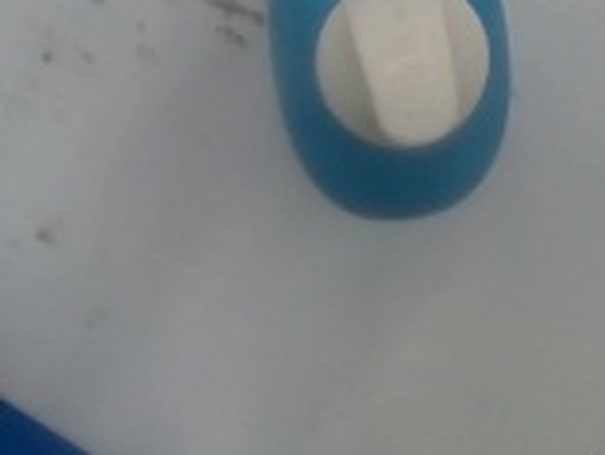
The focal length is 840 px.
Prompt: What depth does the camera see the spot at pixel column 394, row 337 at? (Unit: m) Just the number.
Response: 0.361

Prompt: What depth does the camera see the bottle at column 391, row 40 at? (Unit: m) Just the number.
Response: 0.152

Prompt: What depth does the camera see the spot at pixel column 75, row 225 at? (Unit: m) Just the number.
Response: 0.358

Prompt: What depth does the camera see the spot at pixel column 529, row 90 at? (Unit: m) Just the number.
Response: 0.346

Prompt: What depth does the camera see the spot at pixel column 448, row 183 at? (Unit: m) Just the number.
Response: 0.184

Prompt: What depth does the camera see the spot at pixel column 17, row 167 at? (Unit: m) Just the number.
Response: 0.355

